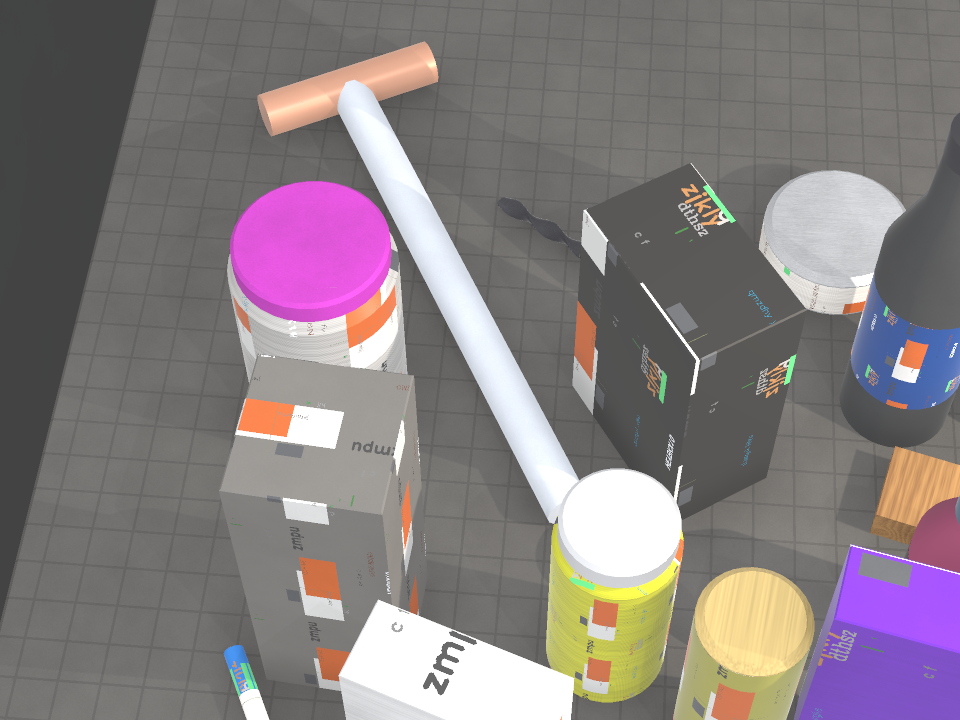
- distance the hammer at (430, 245) and the can at (745, 648)
[A] 17.4cm
[B] 35.3cm
[C] 8.6cm
[D] 71.7cm
- B
- is the can at (745, 648) closer than 30cm to the camera
[A] Yes
[B] No
- B
- Compared with the surface at (284, 549), is the hammer at (430, 245) farther from the camera?
[A] No
[B] Yes
- B
- Range to the box at (683, 338)?
[A] 281.5cm
[B] 156.3cm
[C] 507.3cm
[D] 86.7cm
- D
